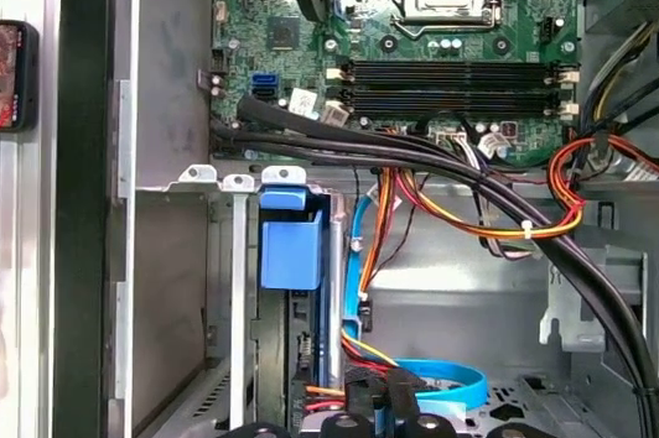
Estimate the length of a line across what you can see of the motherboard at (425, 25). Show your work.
True span: about 24.4 cm
Edges: (213, 21), (577, 29)
Span in the image = sqrt((577 - 213)^2 + (29 - 21)^2) = 364 px
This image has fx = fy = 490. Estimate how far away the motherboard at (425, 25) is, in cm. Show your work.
Distance = focal length * true span / span in the image = 490 * 24.4 / 364 = 32.8 cm
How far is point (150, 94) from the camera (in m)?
0.25
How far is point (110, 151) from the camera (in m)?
0.18
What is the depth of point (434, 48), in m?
0.33
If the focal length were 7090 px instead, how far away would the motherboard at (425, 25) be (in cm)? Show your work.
Distance = focal length * true span / span in the image = 7090 * 24.4 / 364 = 475.3 cm
